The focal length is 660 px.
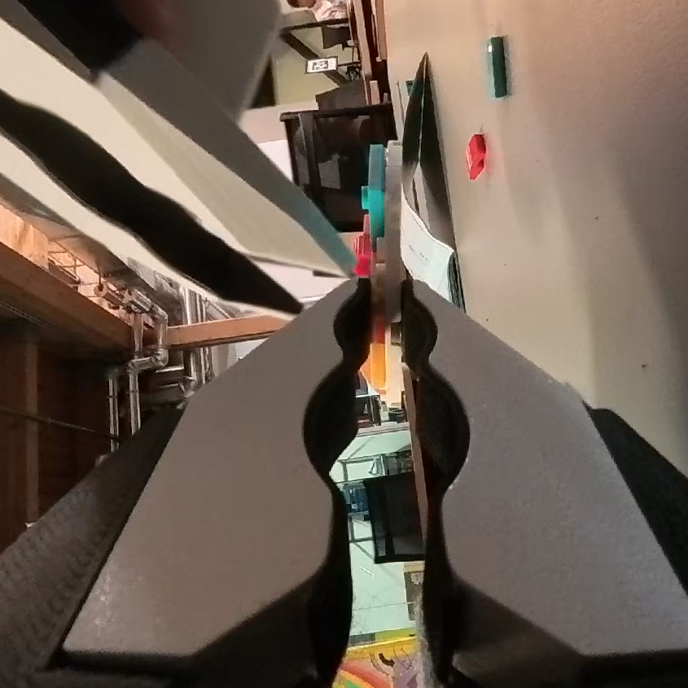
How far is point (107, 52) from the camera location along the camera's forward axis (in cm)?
12.7

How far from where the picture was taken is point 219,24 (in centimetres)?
15.4

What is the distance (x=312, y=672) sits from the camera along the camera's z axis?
75mm

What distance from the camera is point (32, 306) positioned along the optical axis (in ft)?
14.384

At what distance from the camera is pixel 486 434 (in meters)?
0.089

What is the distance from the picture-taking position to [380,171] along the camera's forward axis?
14.0 cm

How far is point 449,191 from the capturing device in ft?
1.150

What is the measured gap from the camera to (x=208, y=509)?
0.081 metres

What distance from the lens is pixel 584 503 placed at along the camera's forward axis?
7.8cm
